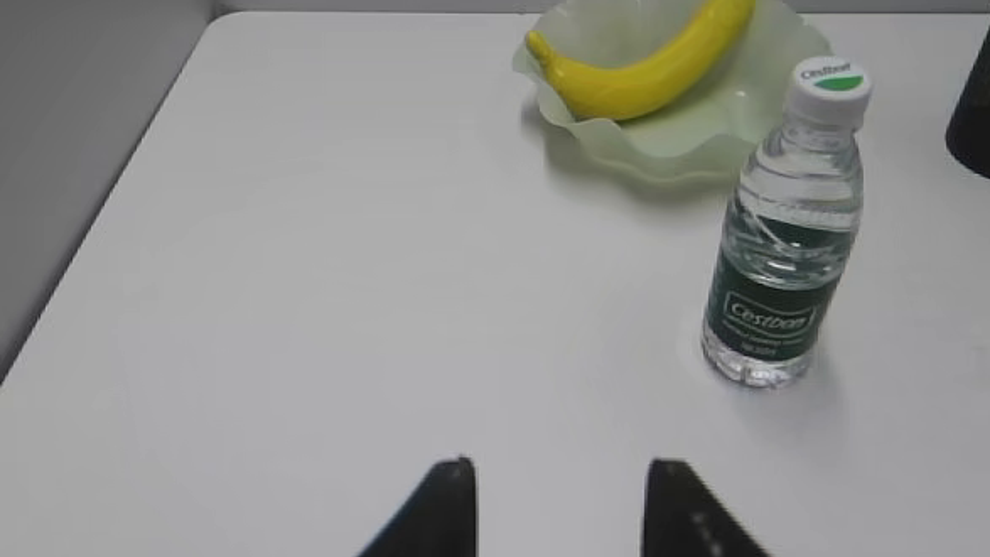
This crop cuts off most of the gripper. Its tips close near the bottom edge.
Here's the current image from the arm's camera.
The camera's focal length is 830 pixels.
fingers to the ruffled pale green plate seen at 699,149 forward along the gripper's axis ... 40.1 centimetres
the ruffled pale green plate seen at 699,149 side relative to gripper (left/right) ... right
